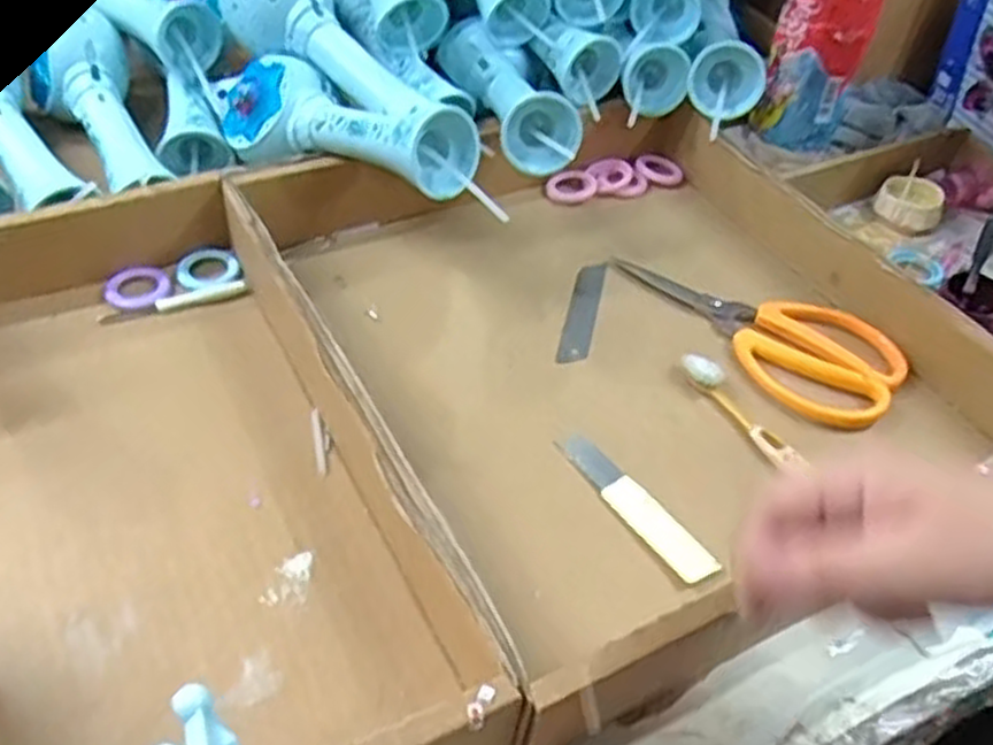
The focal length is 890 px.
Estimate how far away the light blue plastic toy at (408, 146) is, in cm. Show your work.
Edge pixels: (211, 85), (507, 220)
Real size ~ 20.1 cm
Size in the image = sqrt((507 - 211)**2 + (220 - 85)**2) = 325 px
Depth = focal length * real size / size in the image = 890 * 20.1 / 325 = 55.0 cm
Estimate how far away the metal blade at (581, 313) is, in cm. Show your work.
Edge pixels: (594, 264), (570, 363)
Real size ~ 6.3 cm
Size in the image = sqrt((594 - 570)**2 + (363 - 264)**2) = 102 px
Depth = focal length * real size / size in the image = 890 * 6.3 / 102 = 55.0 cm
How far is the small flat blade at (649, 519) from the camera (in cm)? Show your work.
Edge pixels: (568, 438), (707, 578)
Real size ~ 10.0 cm
Size in the image = sqrt((707 - 568)**2 + (578 - 438)**2) = 197 px
Depth = focal length * real size / size in the image = 890 * 10.0 / 197 = 45.2 cm
